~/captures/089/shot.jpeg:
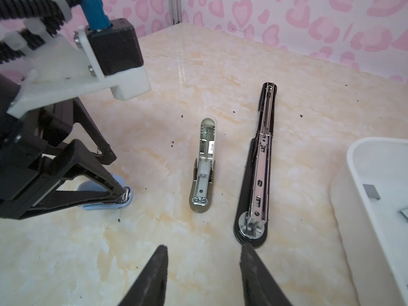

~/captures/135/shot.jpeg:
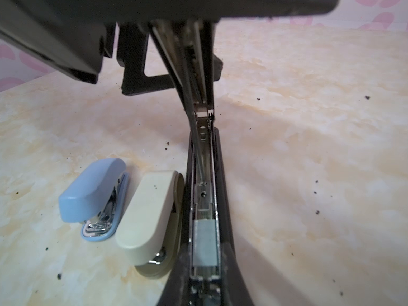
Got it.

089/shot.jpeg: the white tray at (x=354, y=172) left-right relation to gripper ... Right.
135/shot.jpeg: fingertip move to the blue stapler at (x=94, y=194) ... 3 inches left / 0 inches up / 1 inch forward.
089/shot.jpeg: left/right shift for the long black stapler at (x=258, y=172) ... 3 inches right.
